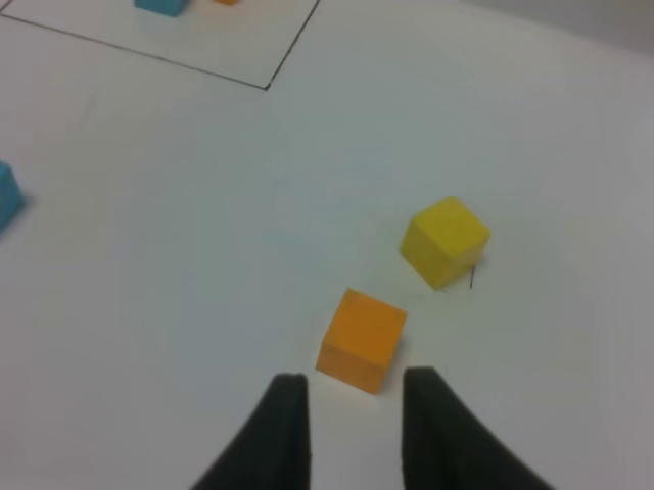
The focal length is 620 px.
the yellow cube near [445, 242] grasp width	5.5 cm
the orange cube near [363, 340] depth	35.9 cm
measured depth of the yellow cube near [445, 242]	40.9 cm
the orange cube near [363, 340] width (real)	4.0 cm
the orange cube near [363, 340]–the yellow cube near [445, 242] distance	9.4 cm
